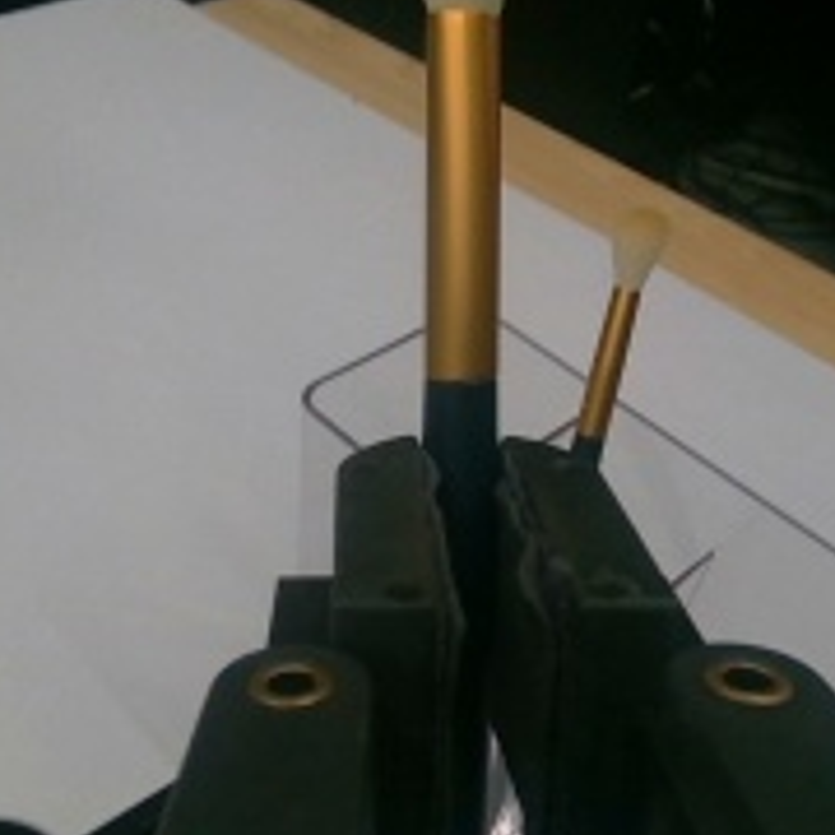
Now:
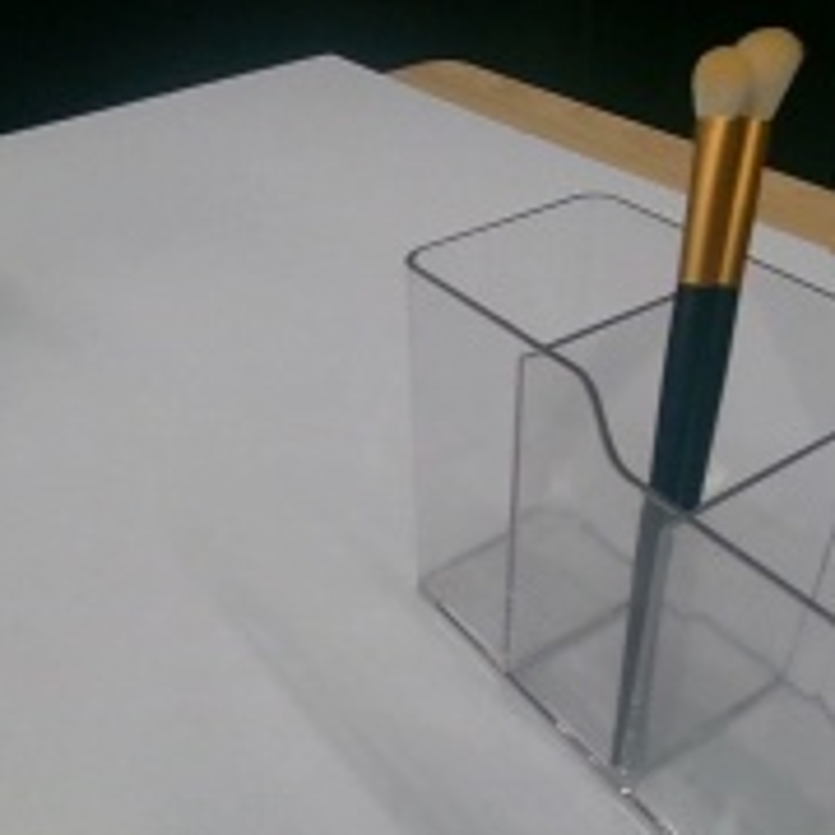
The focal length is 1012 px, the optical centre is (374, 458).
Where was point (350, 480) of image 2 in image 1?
[218, 529]
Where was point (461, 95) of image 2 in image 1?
[283, 40]
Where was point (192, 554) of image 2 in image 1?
[69, 621]
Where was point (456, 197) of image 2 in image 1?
[295, 180]
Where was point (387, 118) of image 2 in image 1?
[216, 73]
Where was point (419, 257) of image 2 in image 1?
[315, 393]
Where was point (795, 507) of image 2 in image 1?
hidden
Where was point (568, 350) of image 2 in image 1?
hidden
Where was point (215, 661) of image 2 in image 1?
[107, 742]
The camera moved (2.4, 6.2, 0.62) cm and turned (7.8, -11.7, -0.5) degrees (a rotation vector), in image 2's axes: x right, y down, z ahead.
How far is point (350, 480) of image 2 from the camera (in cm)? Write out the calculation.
Match in image 1: (218, 529)
Lens distortion: small
Without the rotation = (218, 529) rotated by (-7.8, 11.7, 0.5) degrees = (424, 668)
Disparity in y = 668 - 480 = 188 px
Pixels from centre = 668 - 458 = 210 px
Depth = (focal length * move down - pixels from centre * move ahead) / disparity = (1012 * 6.2 - 210 * 0.62) / 188 = (6274.4 - 130.2) / 188 = 6144.2 / 188 = 32.7 cm
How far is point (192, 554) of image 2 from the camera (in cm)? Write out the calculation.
Match in image 1: (69, 621)
Lens distortion: small
Without the rotation = (69, 621) rotated by (-7.8, 11.7, 0.5) degrees = (277, 756)
Disparity in y = 756 - 554 = 202 px
Pixels from centre = 756 - 458 = 298 px
Depth = (focal length * move down - pixels from centre * move ahead) / disparity = (1012 * 6.2 - 298 * 0.62) / 202 = (6274.4 - 184.76) / 202 = 6089.64 / 202 = 30.1 cm
